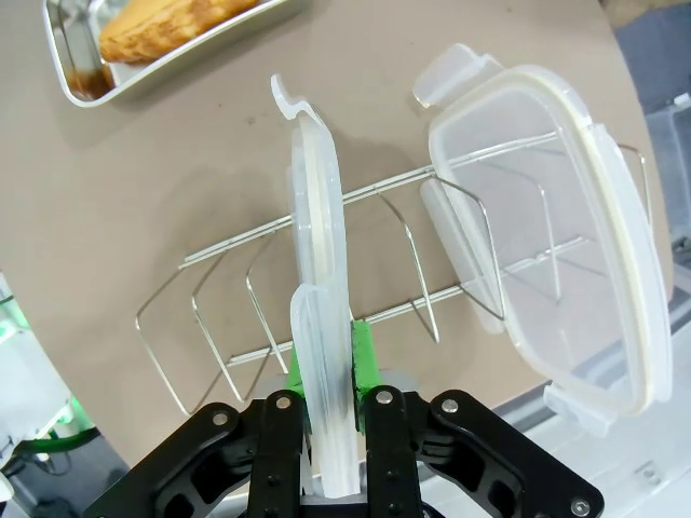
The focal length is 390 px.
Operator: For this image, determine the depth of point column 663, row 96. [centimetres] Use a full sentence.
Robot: Measured from the camera, point column 663, row 96 is 95.9 centimetres away.
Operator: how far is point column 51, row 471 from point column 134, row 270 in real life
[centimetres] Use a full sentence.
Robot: The 3D distance between point column 134, row 270 and point column 51, row 471 comes to 169.2 centimetres.
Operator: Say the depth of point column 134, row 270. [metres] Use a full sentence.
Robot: The camera sees point column 134, row 270 at a depth of 0.280 metres.
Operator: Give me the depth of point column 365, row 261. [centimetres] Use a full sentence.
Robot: Point column 365, row 261 sits 27.4 centimetres from the camera.
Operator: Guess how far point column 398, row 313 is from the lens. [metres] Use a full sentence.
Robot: The camera sees point column 398, row 313 at a depth of 0.280 metres.
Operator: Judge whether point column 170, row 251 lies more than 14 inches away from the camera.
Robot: no
